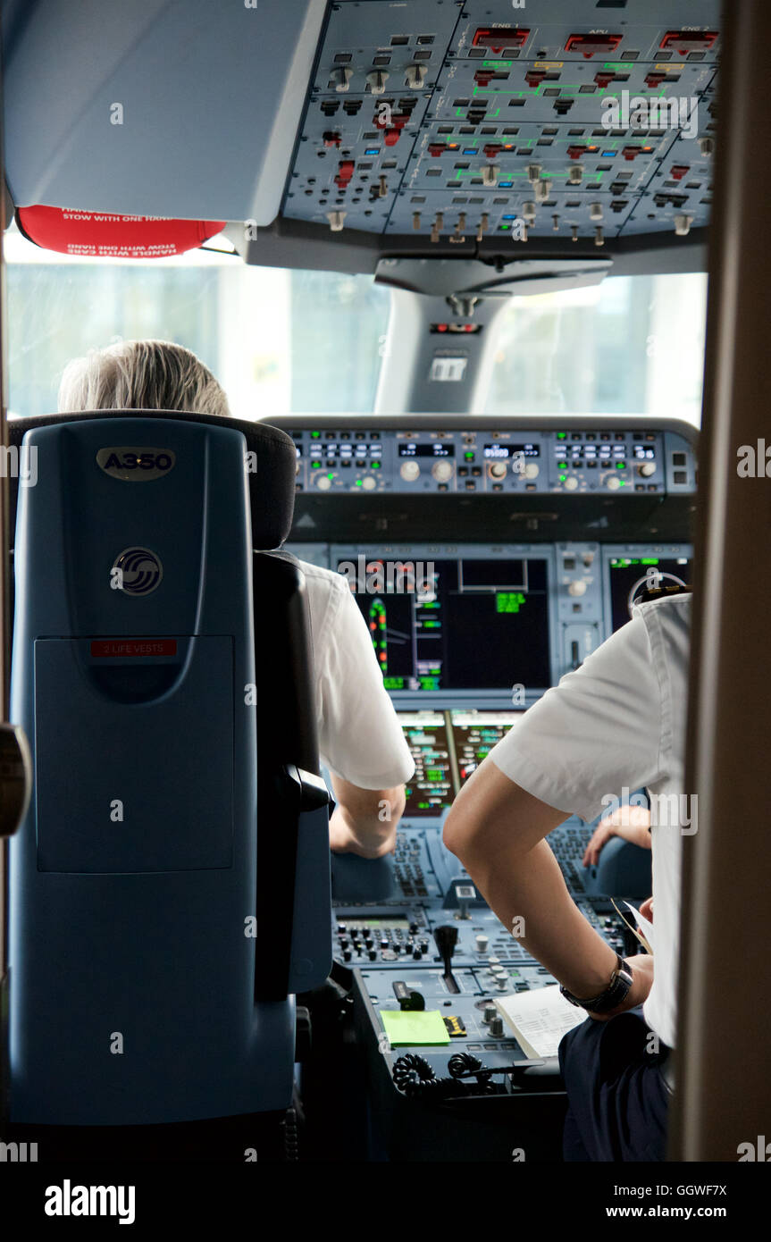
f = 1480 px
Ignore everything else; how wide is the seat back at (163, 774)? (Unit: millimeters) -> Maybe 324 mm.
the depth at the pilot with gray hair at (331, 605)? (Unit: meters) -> It's about 2.189 m away.
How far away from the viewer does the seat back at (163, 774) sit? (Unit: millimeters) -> The depth is 1721 mm.
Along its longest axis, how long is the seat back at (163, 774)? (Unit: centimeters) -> Best guess, 82.2 cm.
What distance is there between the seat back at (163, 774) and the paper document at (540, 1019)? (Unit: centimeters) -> Estimated: 90.8 cm.
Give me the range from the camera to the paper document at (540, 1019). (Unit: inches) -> Estimated at 91.7 in.
